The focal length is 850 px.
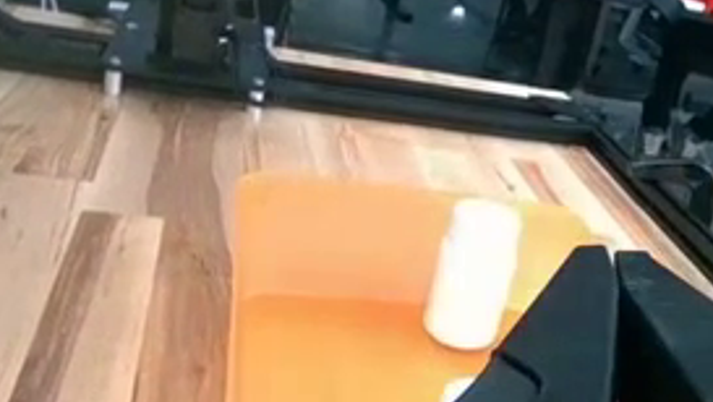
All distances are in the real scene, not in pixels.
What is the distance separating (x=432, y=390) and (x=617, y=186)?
1.209 feet

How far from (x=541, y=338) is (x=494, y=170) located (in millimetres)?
630

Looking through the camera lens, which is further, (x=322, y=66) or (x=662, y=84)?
(x=662, y=84)

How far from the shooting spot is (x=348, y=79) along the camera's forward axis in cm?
80.0

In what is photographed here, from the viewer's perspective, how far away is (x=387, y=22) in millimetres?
3335

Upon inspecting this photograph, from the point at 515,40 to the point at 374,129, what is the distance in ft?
8.063

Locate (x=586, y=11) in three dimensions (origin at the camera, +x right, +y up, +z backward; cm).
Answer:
(68.8, 56.8, -244.4)

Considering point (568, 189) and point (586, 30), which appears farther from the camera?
point (586, 30)

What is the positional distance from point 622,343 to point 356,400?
332 mm

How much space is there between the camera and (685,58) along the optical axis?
2.734 metres

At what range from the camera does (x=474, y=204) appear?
444mm

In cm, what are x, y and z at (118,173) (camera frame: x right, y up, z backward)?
(-14.4, 1.9, -57.9)

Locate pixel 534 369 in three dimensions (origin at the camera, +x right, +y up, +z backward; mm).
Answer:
(15, -14, -72)

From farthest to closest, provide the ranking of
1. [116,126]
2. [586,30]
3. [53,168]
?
[586,30] → [116,126] → [53,168]

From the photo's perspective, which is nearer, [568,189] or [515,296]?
[515,296]

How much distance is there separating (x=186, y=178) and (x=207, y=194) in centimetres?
2.4

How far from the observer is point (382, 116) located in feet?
2.530

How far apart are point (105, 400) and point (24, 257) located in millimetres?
123

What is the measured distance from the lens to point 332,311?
18.57 inches

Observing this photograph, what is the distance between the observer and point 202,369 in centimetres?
41.3

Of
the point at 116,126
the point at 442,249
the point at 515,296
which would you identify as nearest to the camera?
the point at 442,249

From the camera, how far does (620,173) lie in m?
0.747

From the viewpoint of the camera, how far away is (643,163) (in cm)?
72.9
